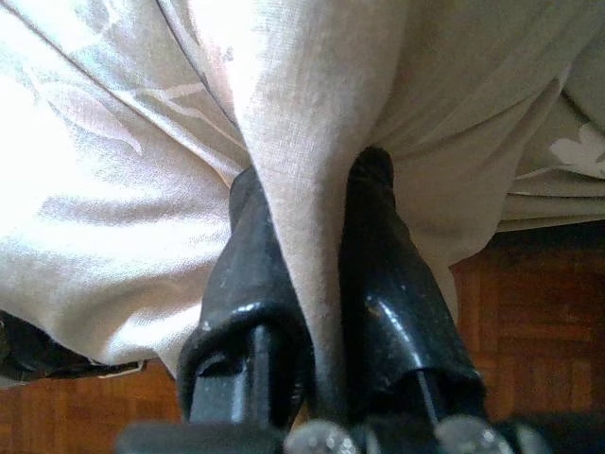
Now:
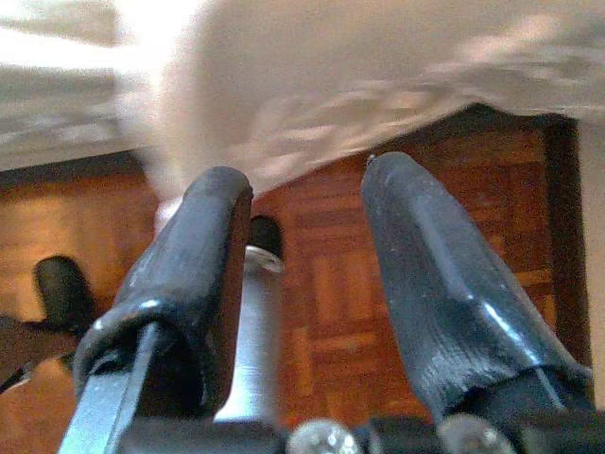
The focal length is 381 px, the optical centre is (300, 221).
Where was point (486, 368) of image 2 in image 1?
moved
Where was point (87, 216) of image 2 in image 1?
hidden
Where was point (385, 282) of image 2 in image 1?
on the gripper
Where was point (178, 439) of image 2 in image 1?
on the gripper
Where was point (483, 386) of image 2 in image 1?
on the gripper
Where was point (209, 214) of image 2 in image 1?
moved
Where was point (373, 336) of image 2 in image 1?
hidden
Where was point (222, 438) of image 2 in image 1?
on the gripper
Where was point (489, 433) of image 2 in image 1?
on the gripper
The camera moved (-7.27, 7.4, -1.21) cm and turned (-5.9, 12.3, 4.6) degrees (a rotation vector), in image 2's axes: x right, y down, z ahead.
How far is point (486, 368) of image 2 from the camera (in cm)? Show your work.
Same point in image 1: it moved, so can't triangulate
Depth by eye ≈ 5.8 cm
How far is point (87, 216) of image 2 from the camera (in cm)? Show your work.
Same point in image 1: hidden, so can't triangulate
Depth by eye ≈ 63.2 cm
